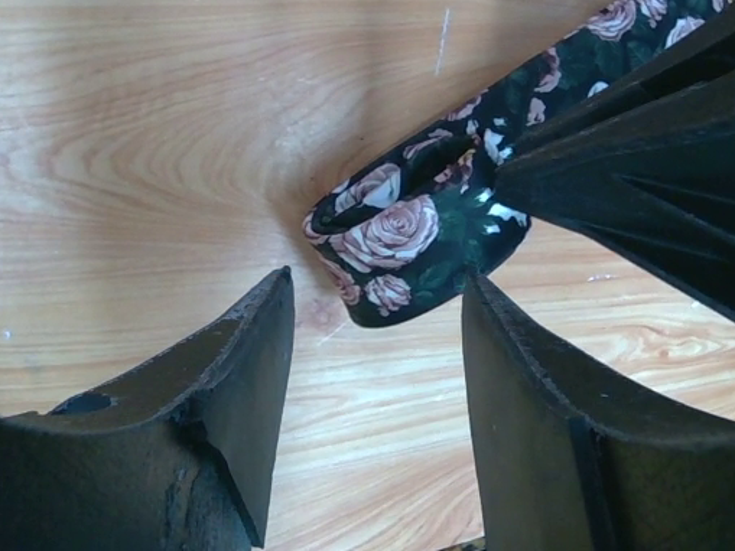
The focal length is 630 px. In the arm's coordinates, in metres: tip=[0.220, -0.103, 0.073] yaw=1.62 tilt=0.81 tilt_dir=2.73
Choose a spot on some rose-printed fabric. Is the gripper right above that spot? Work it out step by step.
Rose-printed fabric: at (412, 227)
Where the gripper would land: (315, 243)
Offset right in the image ≈ 0.021 m
Offset up in the image ≈ 0.008 m
Image right, in the arm's axes = (cos(yaw), sin(yaw)) = (cos(1.62), sin(1.62)) = (-0.049, 0.999)
Image up, in the arm's axes = (-sin(yaw), cos(yaw)) = (-0.999, -0.049)
Move = offset right * image right + offset up * image up = 0.021 * (-0.049, 0.999) + 0.008 * (-0.999, -0.049) = (-0.009, 0.021) m
Target = tip + move = (0.220, -0.103) + (-0.009, 0.021) = (0.211, -0.082) m
Length of the move = sqrt((-0.009)^2 + 0.021^2) = 0.023 m
Lined up (within 0.02 m)? 0.023 >= 0.02, so no
